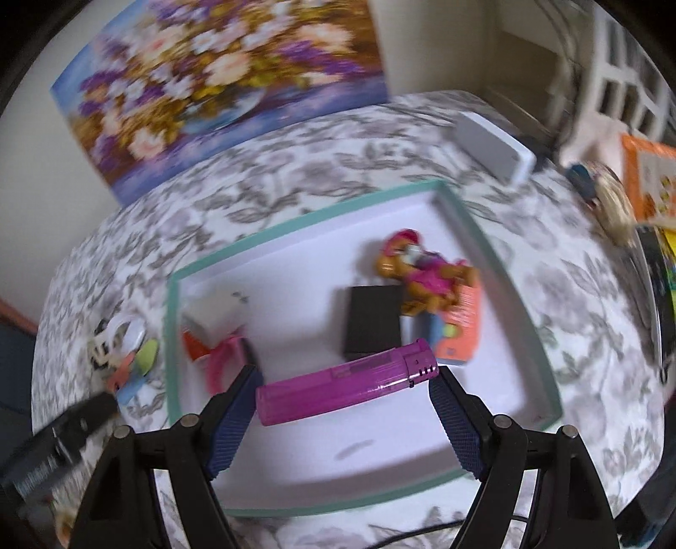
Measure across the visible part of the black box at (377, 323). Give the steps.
Actual span ≈ 3.7 cm
Endpoints: (345, 323), (400, 323)
Apparent span = 400 - 345 = 55 px
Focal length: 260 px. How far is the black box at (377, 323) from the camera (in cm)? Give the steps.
Distance = focal length * actual span / apparent span = 260 * 3.7 / 55 = 17.5 cm
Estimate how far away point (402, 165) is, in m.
0.27
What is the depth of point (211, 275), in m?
0.25
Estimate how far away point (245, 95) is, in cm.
30.3
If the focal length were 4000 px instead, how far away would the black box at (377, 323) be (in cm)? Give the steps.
Distance = focal length * actual span / apparent span = 4000 * 3.7 / 55 = 269.1 cm
